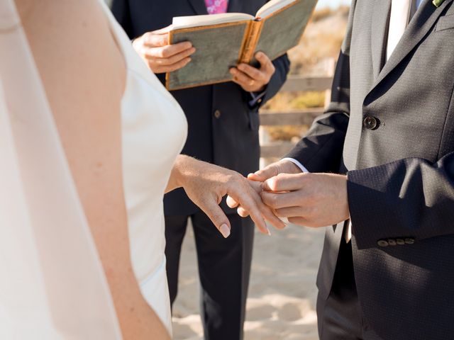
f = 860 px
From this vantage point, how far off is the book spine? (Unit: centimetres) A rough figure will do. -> 171
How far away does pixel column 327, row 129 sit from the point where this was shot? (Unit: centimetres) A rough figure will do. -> 153
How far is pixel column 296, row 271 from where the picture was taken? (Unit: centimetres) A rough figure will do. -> 248
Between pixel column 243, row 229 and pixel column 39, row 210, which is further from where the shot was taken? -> pixel column 243, row 229
